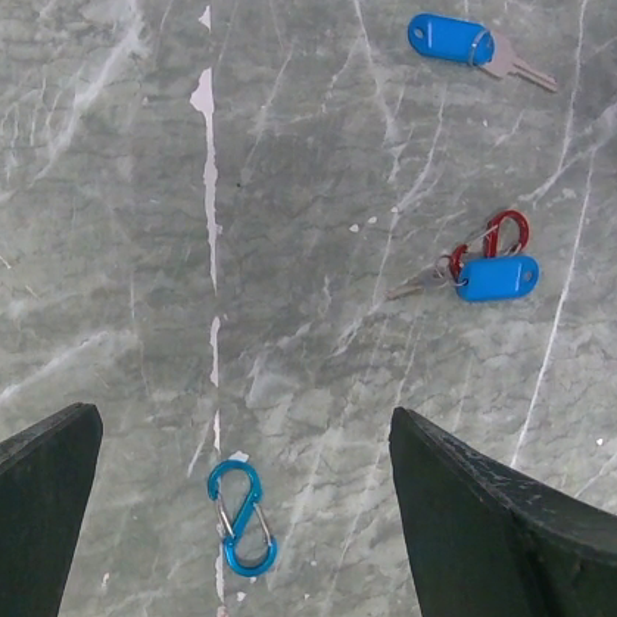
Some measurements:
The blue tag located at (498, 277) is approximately 2.1 centimeters in width.
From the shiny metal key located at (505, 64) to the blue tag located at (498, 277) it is 11.8 centimeters.
